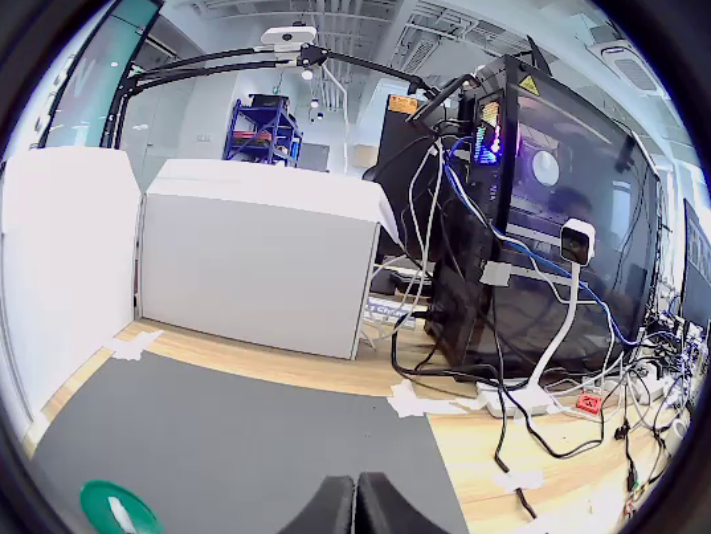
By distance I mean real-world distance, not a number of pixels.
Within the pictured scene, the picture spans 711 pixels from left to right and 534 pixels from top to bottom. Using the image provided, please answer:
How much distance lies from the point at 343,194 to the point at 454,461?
36.9 cm

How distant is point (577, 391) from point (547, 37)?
2.855 metres

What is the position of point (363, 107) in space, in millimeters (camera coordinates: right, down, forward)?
(107, -2041, 4401)

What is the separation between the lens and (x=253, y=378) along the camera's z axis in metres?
0.414

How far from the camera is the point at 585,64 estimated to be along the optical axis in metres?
1.895

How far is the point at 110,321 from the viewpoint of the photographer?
396 mm

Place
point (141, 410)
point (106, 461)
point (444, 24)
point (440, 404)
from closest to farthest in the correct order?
point (106, 461) → point (141, 410) → point (440, 404) → point (444, 24)

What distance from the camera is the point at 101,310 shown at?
368mm

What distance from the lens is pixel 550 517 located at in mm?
189

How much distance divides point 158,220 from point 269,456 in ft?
1.165

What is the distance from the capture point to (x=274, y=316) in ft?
1.642

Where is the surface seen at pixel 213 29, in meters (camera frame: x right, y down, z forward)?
(-1.645, -2.836, 2.994)

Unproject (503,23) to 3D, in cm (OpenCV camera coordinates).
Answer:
(115.1, -190.7, 185.1)

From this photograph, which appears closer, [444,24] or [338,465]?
[338,465]

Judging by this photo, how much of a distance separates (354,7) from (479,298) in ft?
11.669

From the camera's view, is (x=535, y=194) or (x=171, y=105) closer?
(x=535, y=194)

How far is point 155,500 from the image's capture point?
17.1 centimetres

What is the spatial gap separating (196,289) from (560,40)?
3.192m

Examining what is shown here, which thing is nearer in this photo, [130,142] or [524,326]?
[524,326]

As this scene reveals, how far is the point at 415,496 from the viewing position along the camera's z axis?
0.823 feet

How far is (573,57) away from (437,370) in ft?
9.981

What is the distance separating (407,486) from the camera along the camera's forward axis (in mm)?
263

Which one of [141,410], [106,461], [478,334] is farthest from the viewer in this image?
[478,334]
